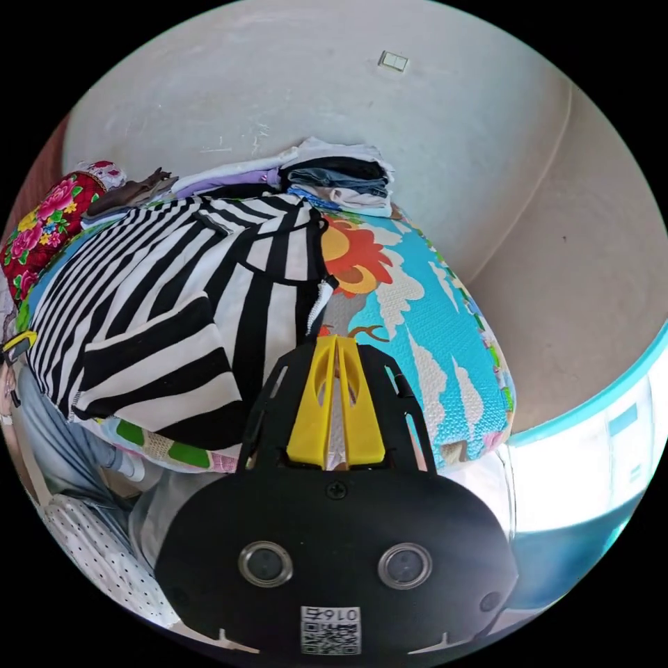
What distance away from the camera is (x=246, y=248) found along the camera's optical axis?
0.328m

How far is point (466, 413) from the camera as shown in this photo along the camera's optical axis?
0.221 meters

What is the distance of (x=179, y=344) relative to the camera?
189 millimetres

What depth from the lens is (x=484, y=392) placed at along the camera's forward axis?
9.72 inches

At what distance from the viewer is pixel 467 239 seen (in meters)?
1.045

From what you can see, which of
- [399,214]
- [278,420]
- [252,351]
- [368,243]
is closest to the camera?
[278,420]

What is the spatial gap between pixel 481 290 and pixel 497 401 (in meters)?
1.411

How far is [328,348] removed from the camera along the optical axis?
0.106 metres

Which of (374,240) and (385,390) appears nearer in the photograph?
(385,390)

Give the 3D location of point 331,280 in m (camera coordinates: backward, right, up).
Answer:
(-0.268, -0.005, 0.083)

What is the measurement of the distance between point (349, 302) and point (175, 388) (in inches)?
10.05

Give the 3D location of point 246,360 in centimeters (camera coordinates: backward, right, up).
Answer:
(-20.2, -9.8, -2.3)

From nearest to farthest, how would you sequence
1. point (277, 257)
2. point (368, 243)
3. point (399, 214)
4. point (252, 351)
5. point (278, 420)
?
1. point (278, 420)
2. point (252, 351)
3. point (277, 257)
4. point (368, 243)
5. point (399, 214)

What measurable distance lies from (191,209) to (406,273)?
2.133ft

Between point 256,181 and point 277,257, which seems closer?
point 277,257

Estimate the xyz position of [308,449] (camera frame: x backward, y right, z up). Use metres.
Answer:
(-0.060, -0.009, -0.037)

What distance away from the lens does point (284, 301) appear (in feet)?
0.861

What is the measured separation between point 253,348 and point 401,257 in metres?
0.388

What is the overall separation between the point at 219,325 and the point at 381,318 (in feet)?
0.737

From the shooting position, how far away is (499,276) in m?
1.062

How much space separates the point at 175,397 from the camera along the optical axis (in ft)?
0.504

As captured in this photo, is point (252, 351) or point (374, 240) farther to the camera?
point (374, 240)

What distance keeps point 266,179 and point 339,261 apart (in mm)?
475
